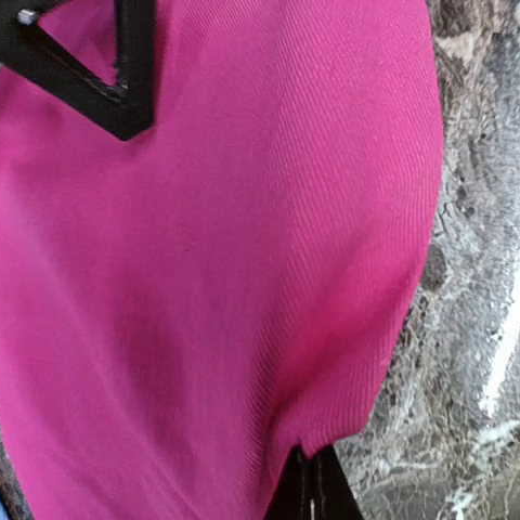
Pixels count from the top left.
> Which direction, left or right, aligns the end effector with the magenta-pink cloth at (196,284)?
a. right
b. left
b
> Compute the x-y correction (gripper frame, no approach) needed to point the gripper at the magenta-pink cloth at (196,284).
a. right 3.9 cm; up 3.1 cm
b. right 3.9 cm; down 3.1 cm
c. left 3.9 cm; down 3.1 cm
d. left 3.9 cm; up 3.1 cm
d
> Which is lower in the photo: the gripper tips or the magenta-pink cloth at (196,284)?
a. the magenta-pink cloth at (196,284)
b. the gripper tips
b
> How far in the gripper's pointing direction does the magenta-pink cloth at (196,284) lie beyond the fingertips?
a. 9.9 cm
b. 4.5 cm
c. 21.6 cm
b
